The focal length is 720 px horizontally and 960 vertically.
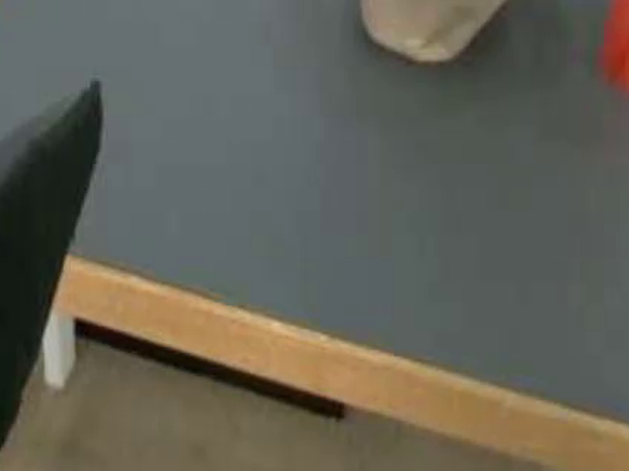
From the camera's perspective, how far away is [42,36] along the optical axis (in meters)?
0.376

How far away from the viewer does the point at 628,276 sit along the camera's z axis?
328 millimetres

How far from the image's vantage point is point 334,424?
1314 mm

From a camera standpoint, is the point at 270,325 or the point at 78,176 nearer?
the point at 78,176

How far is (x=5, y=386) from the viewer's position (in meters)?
0.101

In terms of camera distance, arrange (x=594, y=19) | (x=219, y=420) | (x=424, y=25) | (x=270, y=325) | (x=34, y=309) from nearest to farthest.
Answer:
(x=34, y=309)
(x=270, y=325)
(x=424, y=25)
(x=594, y=19)
(x=219, y=420)

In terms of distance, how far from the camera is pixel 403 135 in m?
0.375

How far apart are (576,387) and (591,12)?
1.087ft

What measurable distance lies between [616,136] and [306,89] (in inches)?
7.17

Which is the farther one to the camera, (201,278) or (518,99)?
(518,99)

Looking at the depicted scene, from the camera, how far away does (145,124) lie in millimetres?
341

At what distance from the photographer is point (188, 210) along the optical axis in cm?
30.7

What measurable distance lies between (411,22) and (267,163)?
0.123m

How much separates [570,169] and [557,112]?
47mm

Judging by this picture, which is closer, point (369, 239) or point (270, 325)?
point (270, 325)

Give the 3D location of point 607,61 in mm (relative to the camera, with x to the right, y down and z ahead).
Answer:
(194, -87, 465)

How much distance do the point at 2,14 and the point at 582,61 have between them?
36.3cm

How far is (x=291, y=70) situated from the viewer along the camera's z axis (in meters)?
0.399

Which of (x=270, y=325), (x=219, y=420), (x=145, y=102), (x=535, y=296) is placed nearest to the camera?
(x=270, y=325)

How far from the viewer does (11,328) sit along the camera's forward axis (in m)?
0.101

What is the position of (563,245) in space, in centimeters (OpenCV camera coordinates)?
(11.6, 0.3, 33.4)

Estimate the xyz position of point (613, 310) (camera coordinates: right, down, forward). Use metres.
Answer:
(0.128, 0.024, 0.311)

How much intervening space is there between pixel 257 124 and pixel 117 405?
0.992 meters
